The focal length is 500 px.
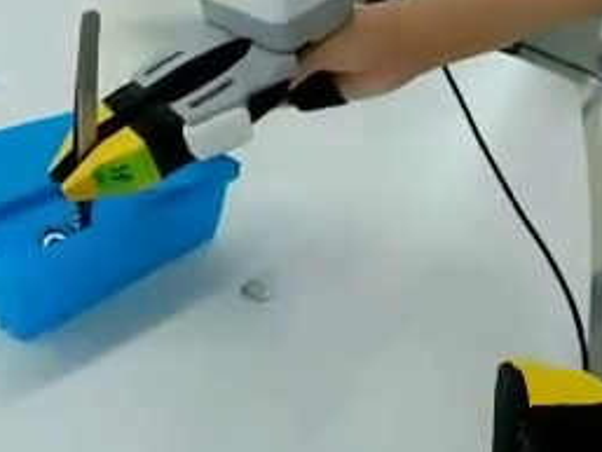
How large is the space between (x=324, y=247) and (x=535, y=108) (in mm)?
796

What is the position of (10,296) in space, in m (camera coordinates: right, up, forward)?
(-0.121, -0.034, 0.184)

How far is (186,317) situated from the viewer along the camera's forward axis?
9.98 inches

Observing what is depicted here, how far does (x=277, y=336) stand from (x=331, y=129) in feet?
1.06

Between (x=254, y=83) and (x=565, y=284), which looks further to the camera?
(x=565, y=284)

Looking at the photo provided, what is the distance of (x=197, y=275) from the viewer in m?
0.28

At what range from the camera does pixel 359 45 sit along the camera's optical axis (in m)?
0.26

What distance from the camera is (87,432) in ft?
0.59

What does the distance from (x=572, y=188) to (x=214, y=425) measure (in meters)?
0.55

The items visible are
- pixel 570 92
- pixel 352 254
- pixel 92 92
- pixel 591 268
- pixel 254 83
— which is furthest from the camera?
pixel 570 92

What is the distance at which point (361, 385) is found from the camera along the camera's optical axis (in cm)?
24.4

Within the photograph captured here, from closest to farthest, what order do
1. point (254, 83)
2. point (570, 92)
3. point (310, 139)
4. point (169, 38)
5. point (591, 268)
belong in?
point (254, 83) → point (591, 268) → point (310, 139) → point (169, 38) → point (570, 92)

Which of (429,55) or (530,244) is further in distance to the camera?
(530,244)

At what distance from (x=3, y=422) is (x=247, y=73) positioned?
0.652 ft

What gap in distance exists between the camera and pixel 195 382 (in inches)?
8.64

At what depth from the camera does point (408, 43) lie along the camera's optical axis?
10.47 inches

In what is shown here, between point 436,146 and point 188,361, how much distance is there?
44.2cm

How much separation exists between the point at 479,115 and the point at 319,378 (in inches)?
25.09

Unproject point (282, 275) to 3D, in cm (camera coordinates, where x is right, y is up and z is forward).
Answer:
(-1.1, -3.0, 30.6)

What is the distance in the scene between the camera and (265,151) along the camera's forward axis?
45.2 centimetres

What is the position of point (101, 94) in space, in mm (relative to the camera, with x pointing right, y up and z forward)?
(-207, 135, 474)

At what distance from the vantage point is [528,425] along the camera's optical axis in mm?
86

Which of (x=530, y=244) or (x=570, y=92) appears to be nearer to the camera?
(x=530, y=244)
